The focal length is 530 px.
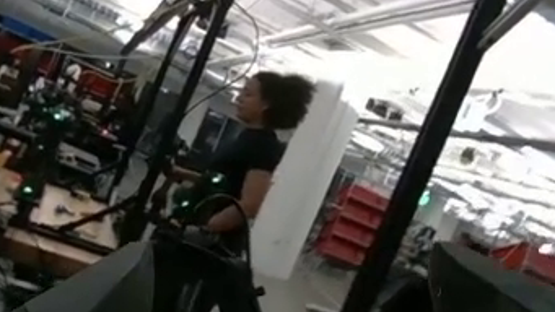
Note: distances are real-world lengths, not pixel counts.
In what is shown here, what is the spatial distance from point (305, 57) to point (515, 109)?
221.9cm

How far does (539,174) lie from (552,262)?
0.883 metres

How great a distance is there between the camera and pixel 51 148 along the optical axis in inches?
69.11

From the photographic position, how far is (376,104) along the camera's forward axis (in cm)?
586.6

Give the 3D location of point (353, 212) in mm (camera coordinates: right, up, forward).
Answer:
(860, -643, 6045)

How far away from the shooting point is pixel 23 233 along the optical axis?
1683mm

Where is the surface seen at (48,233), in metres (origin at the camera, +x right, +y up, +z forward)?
(-0.796, -0.268, 1.773)

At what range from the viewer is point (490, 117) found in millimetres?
5515

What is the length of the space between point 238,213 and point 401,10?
3047mm

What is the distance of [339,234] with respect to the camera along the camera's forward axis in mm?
6055

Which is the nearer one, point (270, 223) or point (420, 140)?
point (420, 140)

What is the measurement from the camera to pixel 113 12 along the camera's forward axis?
556.0cm

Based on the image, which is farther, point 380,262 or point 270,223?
point 270,223

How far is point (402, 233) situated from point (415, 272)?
7.792 ft

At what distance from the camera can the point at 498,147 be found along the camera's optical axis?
5.532 m

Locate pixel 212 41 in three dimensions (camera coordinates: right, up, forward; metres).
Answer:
(-0.237, 0.412, 1.907)

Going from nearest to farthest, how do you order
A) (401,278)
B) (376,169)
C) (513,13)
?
(513,13), (401,278), (376,169)

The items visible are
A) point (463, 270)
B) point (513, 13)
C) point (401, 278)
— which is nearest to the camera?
point (463, 270)

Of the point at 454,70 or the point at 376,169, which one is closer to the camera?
the point at 454,70

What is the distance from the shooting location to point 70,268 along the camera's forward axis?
5.440 feet

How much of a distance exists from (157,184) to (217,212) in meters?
0.249

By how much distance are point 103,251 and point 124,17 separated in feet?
14.205

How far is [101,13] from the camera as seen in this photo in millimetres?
5542
